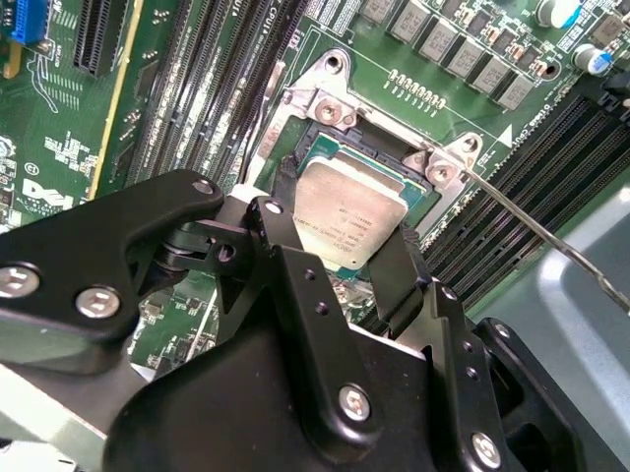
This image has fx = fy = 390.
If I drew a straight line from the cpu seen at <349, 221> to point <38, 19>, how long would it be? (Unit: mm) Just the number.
118
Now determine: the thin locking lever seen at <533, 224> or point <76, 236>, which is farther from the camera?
thin locking lever seen at <533, 224>
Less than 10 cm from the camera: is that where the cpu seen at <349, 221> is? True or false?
false
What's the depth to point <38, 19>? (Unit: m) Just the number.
0.115
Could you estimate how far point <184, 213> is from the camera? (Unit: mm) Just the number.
95
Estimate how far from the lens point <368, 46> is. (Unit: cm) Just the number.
12.1
